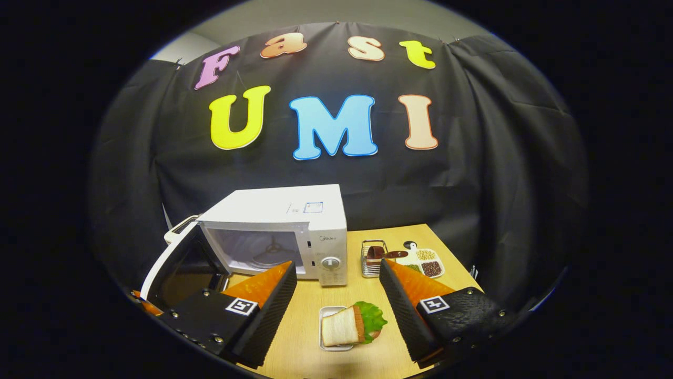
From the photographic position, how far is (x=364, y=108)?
2.065 ft

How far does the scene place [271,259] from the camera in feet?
1.561

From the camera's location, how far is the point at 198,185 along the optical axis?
62.7 cm

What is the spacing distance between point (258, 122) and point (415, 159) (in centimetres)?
70.5

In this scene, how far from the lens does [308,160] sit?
0.679 m

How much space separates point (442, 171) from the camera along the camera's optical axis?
27.62 inches

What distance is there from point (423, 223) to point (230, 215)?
830 mm

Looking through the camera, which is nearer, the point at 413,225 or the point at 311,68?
the point at 311,68

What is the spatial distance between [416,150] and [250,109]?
764mm

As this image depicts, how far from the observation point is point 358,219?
75.6 centimetres

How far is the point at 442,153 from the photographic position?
68.3cm

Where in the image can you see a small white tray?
[326, 313]

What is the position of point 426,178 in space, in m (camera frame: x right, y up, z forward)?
(0.421, 0.080, 0.713)

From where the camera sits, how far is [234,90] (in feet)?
1.722

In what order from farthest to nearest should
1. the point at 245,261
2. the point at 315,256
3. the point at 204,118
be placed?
the point at 204,118 → the point at 245,261 → the point at 315,256

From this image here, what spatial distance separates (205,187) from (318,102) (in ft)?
2.276

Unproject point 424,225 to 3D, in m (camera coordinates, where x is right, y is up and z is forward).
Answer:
(0.415, -0.173, 0.719)

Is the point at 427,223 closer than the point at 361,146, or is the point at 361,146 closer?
the point at 361,146
